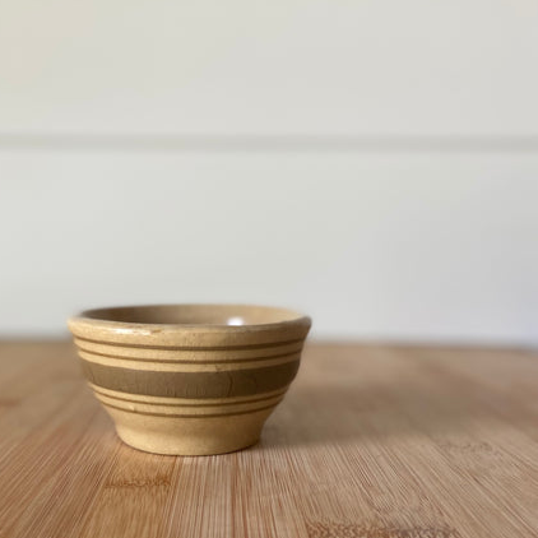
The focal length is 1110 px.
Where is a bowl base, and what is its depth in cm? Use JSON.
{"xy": [189, 421], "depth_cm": 52.5}
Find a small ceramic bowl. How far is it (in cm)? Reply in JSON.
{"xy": [189, 372], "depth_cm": 51.0}
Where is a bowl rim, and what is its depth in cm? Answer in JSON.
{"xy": [191, 327], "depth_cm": 50.8}
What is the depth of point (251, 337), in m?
0.513
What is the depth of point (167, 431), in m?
0.532
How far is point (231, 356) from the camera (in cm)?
51.2
